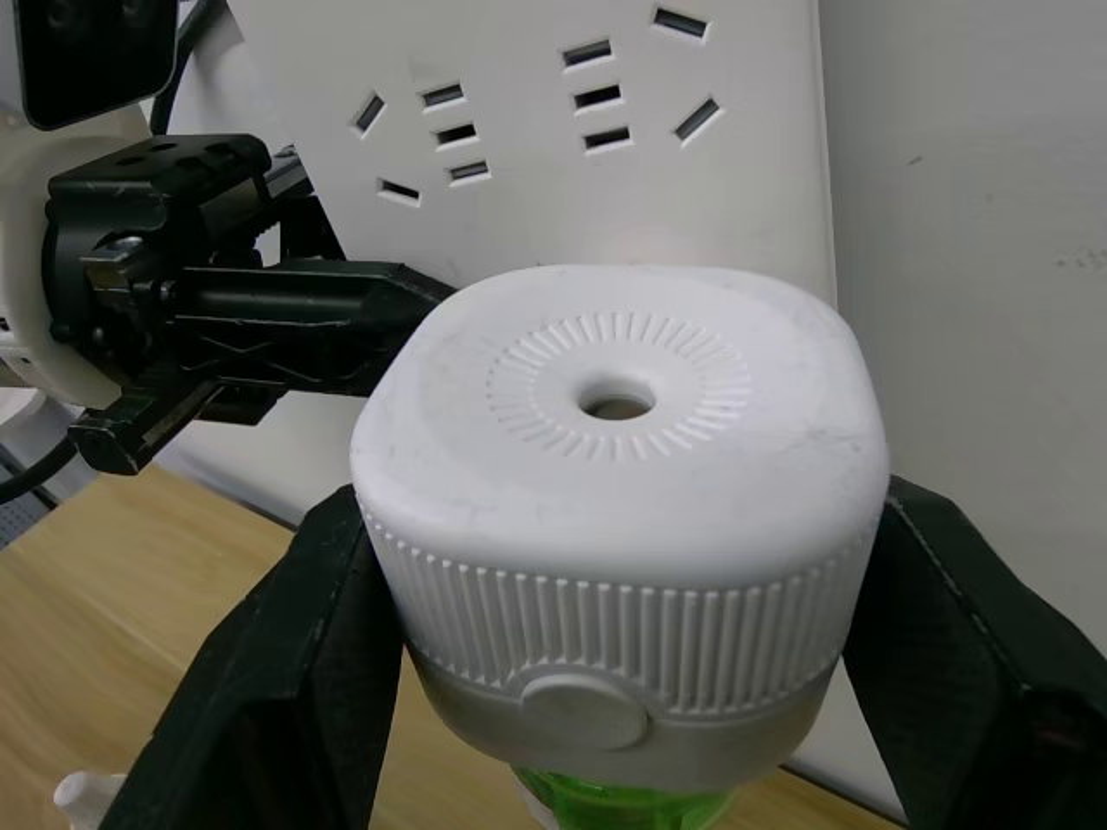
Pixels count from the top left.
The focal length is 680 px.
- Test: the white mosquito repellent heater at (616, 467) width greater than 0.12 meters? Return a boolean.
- False
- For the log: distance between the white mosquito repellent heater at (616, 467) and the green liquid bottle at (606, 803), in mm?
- The green liquid bottle at (606, 803) lies at a distance from the white mosquito repellent heater at (616, 467) of about 50 millimeters.
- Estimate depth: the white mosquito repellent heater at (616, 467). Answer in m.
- The white mosquito repellent heater at (616, 467) is at a depth of 0.066 meters.
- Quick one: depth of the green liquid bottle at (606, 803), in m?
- Looking through the camera, the green liquid bottle at (606, 803) is about 0.087 meters away.
